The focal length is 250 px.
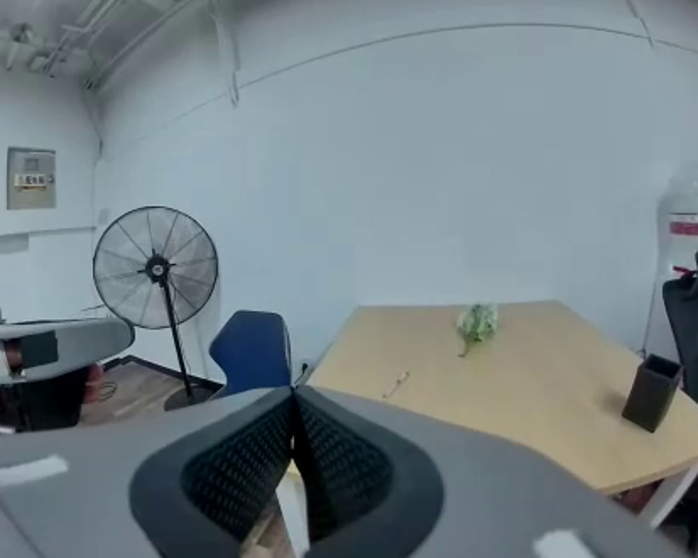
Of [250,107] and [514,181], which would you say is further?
[250,107]

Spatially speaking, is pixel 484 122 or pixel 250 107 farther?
pixel 250 107

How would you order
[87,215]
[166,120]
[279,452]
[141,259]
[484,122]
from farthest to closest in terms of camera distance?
1. [87,215]
2. [166,120]
3. [141,259]
4. [484,122]
5. [279,452]

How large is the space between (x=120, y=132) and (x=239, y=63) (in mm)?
1430

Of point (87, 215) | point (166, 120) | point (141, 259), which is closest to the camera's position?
point (141, 259)

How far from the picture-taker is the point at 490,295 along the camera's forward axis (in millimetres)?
1228

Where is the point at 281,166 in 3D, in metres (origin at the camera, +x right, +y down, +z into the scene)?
(-0.366, -0.638, 1.326)

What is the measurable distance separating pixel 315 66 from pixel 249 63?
48.3 centimetres

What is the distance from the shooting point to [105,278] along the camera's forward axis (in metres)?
1.090

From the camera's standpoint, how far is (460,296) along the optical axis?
4.148 ft

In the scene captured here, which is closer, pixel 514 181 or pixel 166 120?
pixel 514 181

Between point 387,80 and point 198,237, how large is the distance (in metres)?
1.438

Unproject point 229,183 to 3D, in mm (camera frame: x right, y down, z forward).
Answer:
(-738, -605, 1417)

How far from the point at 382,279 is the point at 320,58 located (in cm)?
128.2

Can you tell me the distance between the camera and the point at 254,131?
1315 mm

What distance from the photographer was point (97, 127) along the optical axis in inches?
61.81

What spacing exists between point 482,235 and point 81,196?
10.720ft

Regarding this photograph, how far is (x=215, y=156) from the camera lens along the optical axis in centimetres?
140.2

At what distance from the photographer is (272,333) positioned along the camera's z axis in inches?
42.65

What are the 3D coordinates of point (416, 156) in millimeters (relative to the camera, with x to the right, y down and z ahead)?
(344, -585, 1177)

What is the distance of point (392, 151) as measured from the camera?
47.01 inches

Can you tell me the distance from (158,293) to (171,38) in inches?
84.50

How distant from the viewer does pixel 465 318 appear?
967 mm
